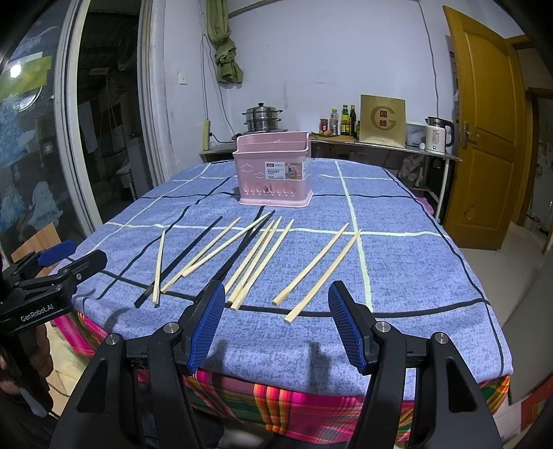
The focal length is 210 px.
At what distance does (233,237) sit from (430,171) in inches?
66.91

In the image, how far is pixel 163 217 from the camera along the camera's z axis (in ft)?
1.35

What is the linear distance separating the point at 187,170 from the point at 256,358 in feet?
2.64

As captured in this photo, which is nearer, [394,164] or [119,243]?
[119,243]

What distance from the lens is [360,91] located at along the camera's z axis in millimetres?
1305

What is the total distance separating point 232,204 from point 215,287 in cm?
35.3

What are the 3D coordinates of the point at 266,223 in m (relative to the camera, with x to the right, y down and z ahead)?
(-0.014, -0.014, 0.358)

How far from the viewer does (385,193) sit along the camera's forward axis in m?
0.43

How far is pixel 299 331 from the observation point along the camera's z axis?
0.17 meters

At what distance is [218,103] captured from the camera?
1.49 m

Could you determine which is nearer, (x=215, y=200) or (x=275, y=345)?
(x=275, y=345)

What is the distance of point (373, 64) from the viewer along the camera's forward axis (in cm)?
114.1

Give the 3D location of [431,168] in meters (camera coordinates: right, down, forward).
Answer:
(1.229, -0.496, 1.282)

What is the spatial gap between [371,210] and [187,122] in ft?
4.53

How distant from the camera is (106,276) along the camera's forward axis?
0.25 metres

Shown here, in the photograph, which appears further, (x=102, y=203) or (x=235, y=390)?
(x=102, y=203)

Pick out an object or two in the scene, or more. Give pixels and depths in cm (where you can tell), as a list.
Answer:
- yellow door [484,131]
- pink plaid cloth [311,403]: 12.1 cm
- pink utensil basket [273,172]: 38.9 cm

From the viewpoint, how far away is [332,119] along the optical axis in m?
1.47
